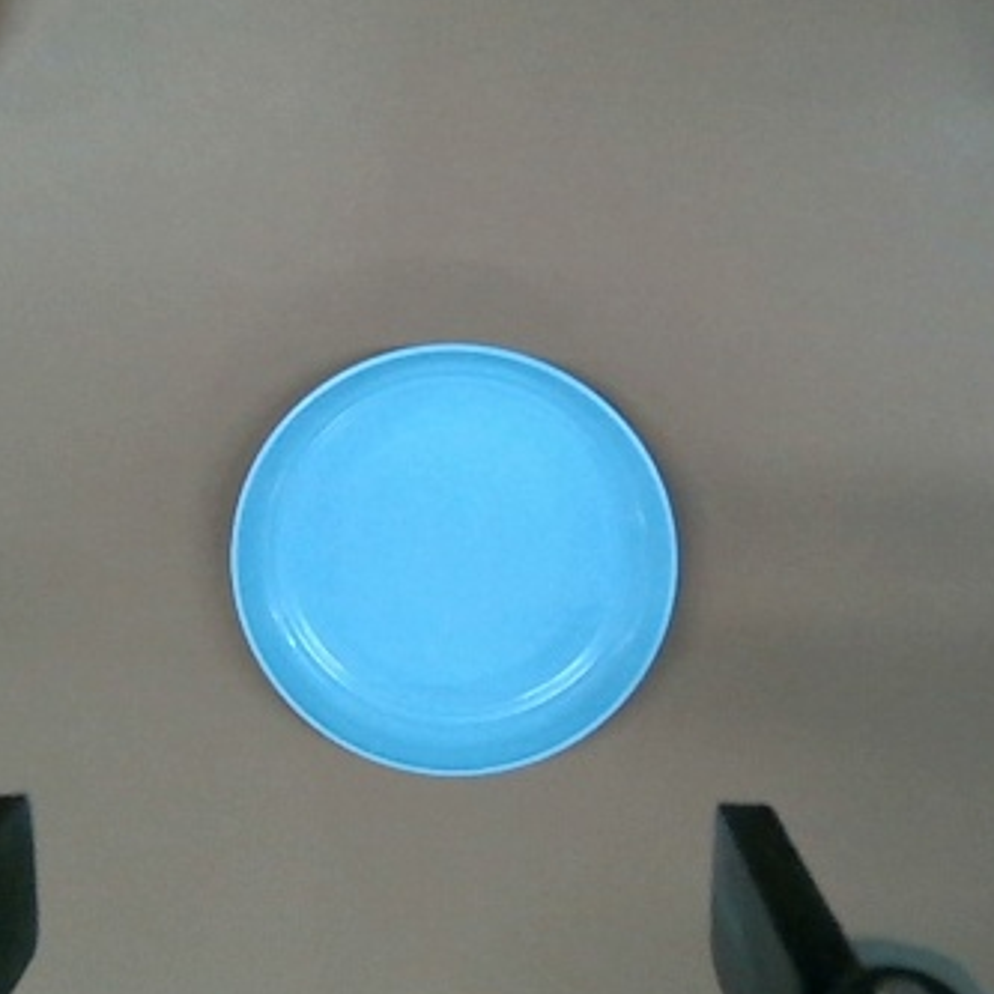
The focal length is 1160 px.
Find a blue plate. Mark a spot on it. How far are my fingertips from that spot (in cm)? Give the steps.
Where the fingertips would meet: pixel (385, 831), depth ≈ 16.4 cm
Blue plate: pixel (458, 547), depth ≈ 53.0 cm
Forward = object depth - fingertip depth = 53.0 - 16.4 = 36.6 cm
Right of the fingertips ≈ 0.9 cm
Down from the fingertips ≈ 0.3 cm
Distance = sqrt(forward^2 + right^2 + down^2) = sqrt(36.6^2 + 0.9^2 + 0.3^2) = 36.6 cm
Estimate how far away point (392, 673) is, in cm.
53.9
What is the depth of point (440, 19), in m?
0.499
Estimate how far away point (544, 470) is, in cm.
52.2
